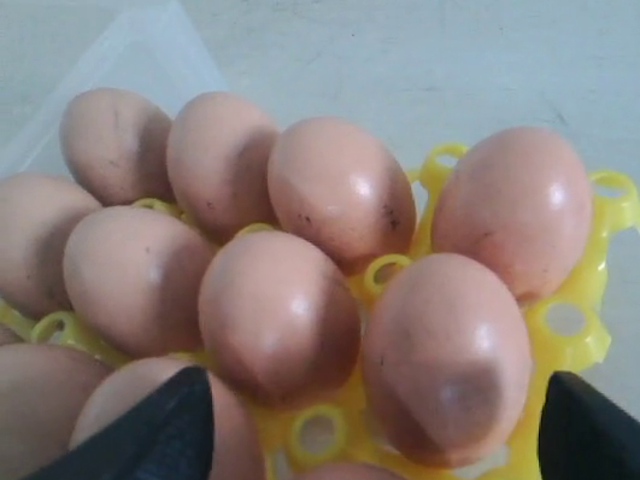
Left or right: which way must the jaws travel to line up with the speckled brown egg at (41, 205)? The answer is left.
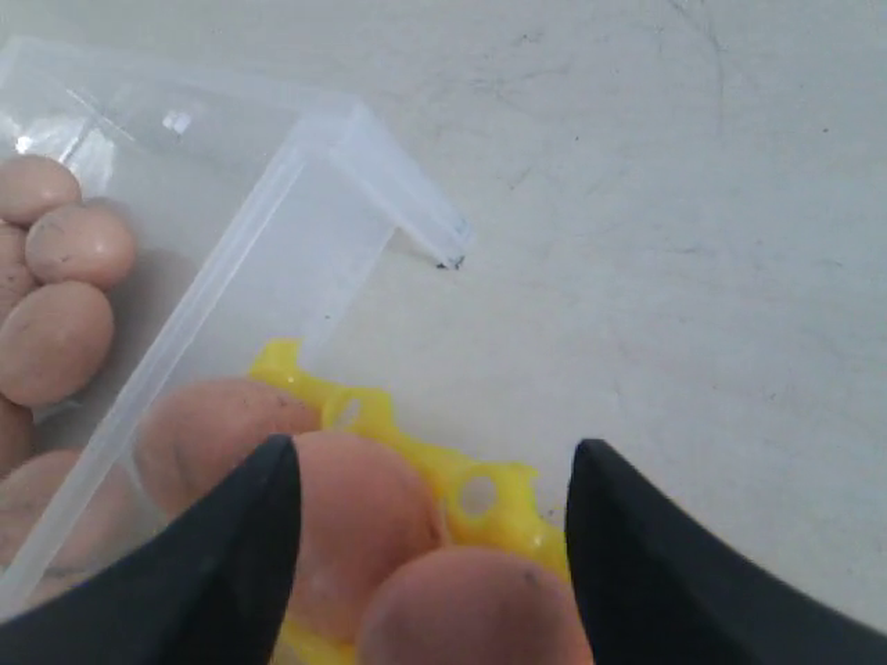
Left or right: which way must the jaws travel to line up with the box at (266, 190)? The answer is left.
